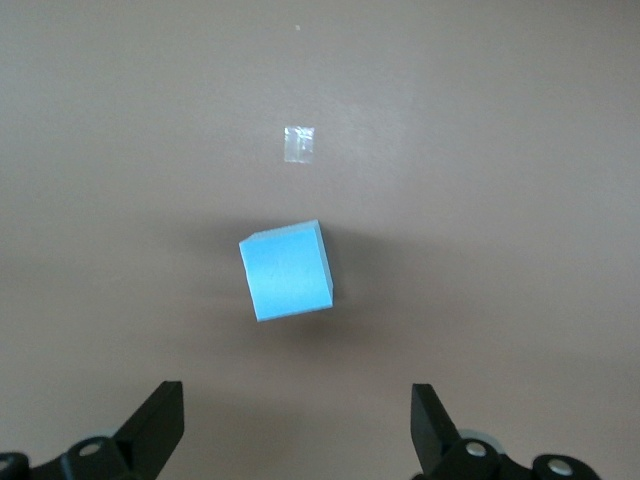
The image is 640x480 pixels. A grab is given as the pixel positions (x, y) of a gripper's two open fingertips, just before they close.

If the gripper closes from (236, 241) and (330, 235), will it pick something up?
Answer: Yes

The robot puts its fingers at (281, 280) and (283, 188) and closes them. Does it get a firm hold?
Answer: No

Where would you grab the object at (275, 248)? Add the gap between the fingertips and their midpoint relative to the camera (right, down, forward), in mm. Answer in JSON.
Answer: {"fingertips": [[242, 275], [337, 255]], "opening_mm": 81, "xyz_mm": [-28, 18, 322]}

